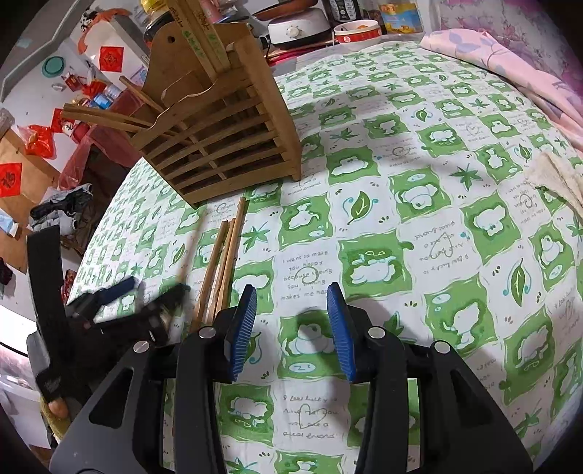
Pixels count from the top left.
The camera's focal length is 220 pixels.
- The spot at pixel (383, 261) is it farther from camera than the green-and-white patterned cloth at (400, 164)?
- no
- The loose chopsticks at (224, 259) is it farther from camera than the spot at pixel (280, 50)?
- no
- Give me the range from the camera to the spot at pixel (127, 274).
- 24.5 centimeters
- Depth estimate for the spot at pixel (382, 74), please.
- 26.7 centimeters
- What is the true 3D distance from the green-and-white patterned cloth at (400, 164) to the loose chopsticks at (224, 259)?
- 16.9 centimeters
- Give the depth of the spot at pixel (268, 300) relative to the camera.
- 15.1 centimeters
